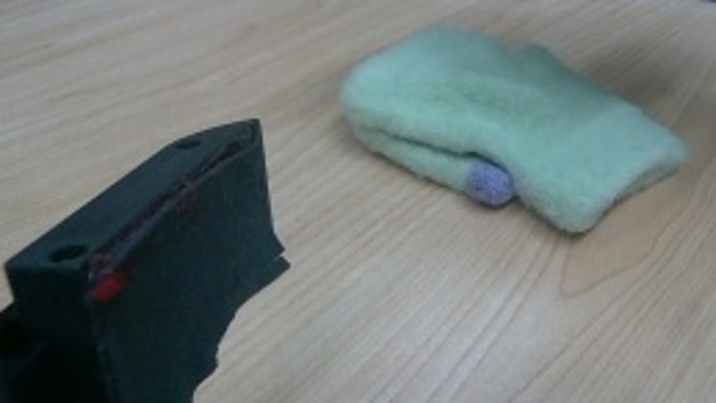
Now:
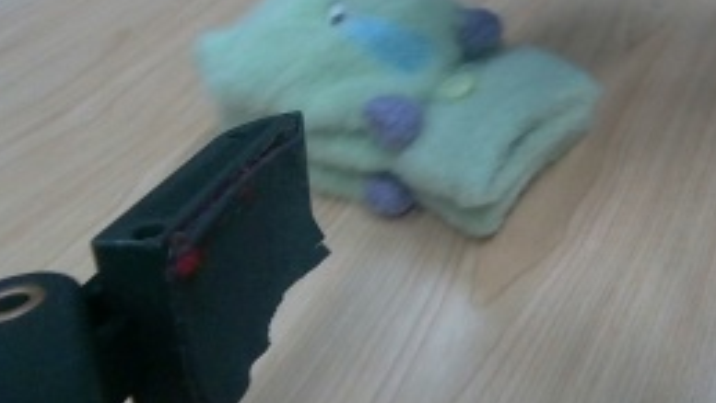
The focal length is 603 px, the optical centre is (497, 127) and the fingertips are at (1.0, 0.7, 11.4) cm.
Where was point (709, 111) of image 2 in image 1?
out of view
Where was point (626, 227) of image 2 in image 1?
[713, 253]
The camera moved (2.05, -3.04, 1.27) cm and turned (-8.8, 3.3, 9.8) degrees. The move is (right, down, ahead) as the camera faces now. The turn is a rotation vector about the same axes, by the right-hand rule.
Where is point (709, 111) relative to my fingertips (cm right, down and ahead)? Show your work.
In image 1: out of view, so can't triangulate
Estimated depth ≈ 20.9 cm
Right of the camera = (x - centre x) * depth / focal length = (709 - 497) * 20.9 / 603 = 7.3 cm
Down from the camera = (y - centre y) * depth / focal length = (111 - 127) * 20.9 / 603 = -0.6 cm
Offset = (right, down, depth) - fingertips = (7.3, -0.6, 20.9) - (1.0, 0.7, 11.4) = (6.3, -1.3, 9.5) cm
Between the fingers? no
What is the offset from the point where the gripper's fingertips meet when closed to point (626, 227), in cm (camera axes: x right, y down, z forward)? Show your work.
In image 1: (713, 253)
Lens distortion: small
Corrected for the turn = (713, 253) rotated by (8.8, -3.3, -9.8) degrees = (682, 123)
Disparity in y = 123 - 227 = -104 px
Pixels from centre = 123 - 127 = -4 px
Depth = (focal length * move down - pixels from centre * move ahead) / disparity = (603 * (-3.04) - (-4) * 1.27) / (-104) = (-1833.12 - (-5.08)) / (-104) = -1828.04 / (-104) = 17.6 cm
Right of the camera = (x - centre x) * depth / focal length = (626 - 497) * 17.6 / 603 = 3.8 cm
Down from the camera = (y - centre y) * depth / focal length = (227 - 127) * 17.6 / 603 = 2.9 cm
Offset = (right, down, depth) - fingertips = (3.8, 2.9, 17.6) - (1.0, 0.7, 11.4) = (2.8, 2.2, 6.2) cm
Between the fingers? no
